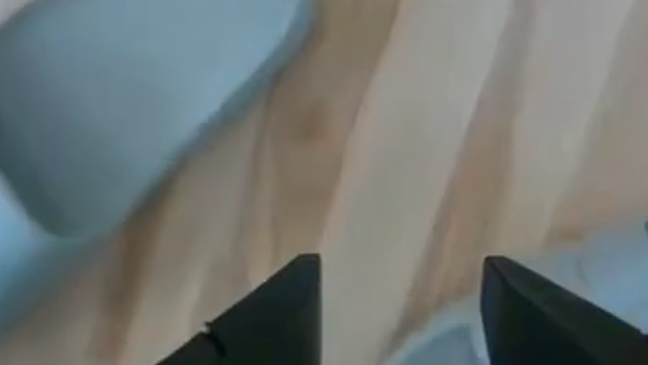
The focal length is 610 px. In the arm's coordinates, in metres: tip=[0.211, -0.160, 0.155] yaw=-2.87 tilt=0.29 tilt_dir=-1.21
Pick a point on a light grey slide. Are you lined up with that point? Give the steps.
Light grey slide: at (36, 120)
Going straight down, the gripper lands at: (381, 197)
Error right in the image ≈ -0.141 m
Error up in the image ≈ 0.033 m
Image right, in the arm's axes = (cos(yaw), sin(yaw)) = (cos(-2.87), sin(-2.87)) = (-0.963, -0.268)
Image up, in the arm's axes = (-sin(yaw), cos(yaw)) = (0.268, -0.963)
Move = error right × image right + error up × image up = -0.141 × (-0.963, -0.268) + 0.033 × (0.268, -0.963) = (0.145, 0.006) m
Goal = tip + move = (0.211, -0.160) + (0.145, 0.006) = (0.356, -0.154) m
Length of the move = √(0.145² + 0.006²) = 0.145 m
Lined up (within 0.02 m)? 0.145 ≥ 0.02, so no
